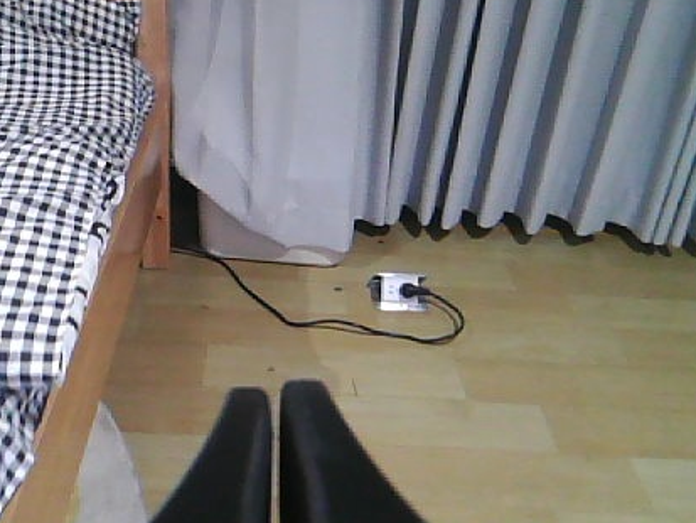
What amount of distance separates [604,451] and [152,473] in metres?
0.756

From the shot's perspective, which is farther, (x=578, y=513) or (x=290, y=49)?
(x=290, y=49)

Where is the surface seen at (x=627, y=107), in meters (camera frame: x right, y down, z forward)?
(0.617, -0.344, 1.924)

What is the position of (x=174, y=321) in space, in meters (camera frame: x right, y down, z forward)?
(-0.347, 0.121, 1.657)

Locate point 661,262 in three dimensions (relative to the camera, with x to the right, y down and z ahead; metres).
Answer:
(0.747, 0.001, 2.102)

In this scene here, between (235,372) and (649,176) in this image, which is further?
(649,176)

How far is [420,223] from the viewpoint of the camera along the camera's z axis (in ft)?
6.937

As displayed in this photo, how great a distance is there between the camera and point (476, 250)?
205.2 centimetres

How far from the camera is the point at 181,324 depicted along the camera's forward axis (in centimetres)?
165.4

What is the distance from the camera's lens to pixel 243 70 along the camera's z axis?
1.649 meters

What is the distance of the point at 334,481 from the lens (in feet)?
0.303

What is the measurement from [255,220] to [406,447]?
60.3 cm

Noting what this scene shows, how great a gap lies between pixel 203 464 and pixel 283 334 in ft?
5.161

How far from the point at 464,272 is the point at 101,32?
96.7cm

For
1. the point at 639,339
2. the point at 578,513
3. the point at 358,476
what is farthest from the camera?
the point at 639,339

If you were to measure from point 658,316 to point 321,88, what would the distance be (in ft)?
2.880

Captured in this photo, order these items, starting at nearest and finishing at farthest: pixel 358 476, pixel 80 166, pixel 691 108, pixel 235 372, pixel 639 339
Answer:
1. pixel 358 476
2. pixel 80 166
3. pixel 235 372
4. pixel 639 339
5. pixel 691 108

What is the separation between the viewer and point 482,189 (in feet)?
6.729

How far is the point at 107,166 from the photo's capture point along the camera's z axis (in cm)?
107.5

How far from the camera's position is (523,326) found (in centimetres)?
177.8

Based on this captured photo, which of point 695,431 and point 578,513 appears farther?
point 695,431

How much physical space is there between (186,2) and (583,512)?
3.860ft

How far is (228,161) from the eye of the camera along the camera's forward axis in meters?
1.702
